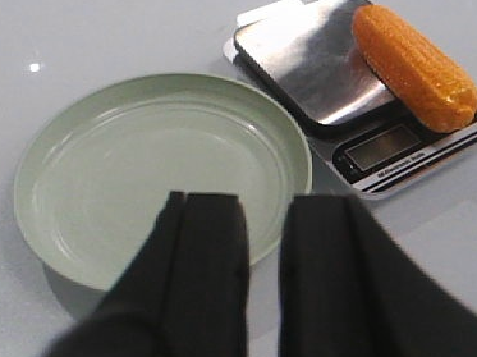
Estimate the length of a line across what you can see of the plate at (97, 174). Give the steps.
True span ≈ 19.5 cm
Edge pixels: (14, 203), (309, 150)
Span in pixels = √((309 - 14)² + (203 - 150)²) = 300 px
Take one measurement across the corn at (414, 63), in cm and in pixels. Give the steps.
True span ≈ 4.5 cm
Edge pixels: (390, 89), (434, 44)
Span in pixels = √((434 - 390)² + (89 - 44)²) = 63 px
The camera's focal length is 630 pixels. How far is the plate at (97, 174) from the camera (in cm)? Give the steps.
Depth = focal length · true span / span in pixels = 630 · 19.5 / 300 = 41.0 cm
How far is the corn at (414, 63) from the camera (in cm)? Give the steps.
Depth = focal length · true span / span in pixels = 630 · 4.5 / 63 = 45.0 cm
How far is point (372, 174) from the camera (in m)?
0.429
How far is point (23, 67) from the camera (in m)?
0.549
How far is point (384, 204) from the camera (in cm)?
43.8
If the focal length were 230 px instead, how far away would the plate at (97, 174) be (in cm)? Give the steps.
Depth = focal length · true span / span in pixels = 230 · 19.5 / 300 = 14.9 cm
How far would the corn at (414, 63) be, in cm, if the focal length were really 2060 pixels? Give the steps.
Depth = focal length · true span / span in pixels = 2060 · 4.5 / 63 = 147.1 cm
